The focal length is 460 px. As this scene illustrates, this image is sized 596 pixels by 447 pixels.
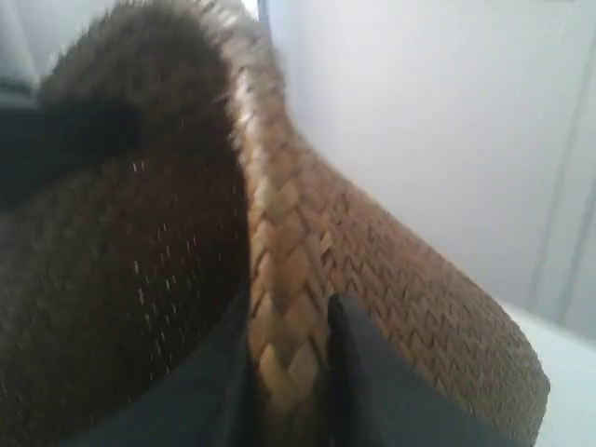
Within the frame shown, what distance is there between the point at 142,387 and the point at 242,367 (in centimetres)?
14.4

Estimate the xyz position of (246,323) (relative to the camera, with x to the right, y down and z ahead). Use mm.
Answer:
(-11, 25, 96)

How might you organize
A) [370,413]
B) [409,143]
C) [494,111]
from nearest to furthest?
[370,413], [494,111], [409,143]

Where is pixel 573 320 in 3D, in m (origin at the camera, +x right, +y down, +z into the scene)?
(0.472, 0.198, 0.791)

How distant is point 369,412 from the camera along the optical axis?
0.070 m

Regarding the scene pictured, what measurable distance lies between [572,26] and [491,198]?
40.7 cm

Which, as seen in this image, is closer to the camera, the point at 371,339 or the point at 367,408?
the point at 367,408

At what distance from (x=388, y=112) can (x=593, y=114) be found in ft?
1.487

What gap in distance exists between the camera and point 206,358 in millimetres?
82

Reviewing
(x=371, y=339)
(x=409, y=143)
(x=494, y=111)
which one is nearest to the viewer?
(x=371, y=339)

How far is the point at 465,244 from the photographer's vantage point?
110.4 centimetres

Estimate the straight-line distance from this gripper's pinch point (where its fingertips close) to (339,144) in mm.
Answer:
1262

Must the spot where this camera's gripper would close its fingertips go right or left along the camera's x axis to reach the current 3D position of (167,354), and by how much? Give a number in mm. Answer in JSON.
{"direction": "left", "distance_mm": 59}

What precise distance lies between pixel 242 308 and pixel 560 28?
984 millimetres

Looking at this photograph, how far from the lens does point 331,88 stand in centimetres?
127.6

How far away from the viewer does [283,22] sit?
1.267 m

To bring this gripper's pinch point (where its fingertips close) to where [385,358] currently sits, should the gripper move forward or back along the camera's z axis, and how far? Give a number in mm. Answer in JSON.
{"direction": "back", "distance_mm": 35}

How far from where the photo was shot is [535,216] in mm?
1016

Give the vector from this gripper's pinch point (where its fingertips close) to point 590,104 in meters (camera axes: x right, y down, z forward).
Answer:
(0.575, -0.228, 0.784)

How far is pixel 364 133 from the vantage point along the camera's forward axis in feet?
4.204

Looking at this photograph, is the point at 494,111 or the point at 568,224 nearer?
the point at 568,224

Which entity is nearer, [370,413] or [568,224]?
[370,413]

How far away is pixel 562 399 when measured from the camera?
59.7 cm

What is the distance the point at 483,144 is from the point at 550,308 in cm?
41.2

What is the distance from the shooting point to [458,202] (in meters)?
1.167

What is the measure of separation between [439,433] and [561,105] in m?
1.055

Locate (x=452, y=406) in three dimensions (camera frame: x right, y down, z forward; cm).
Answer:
(2.4, 3.1, 7.1)
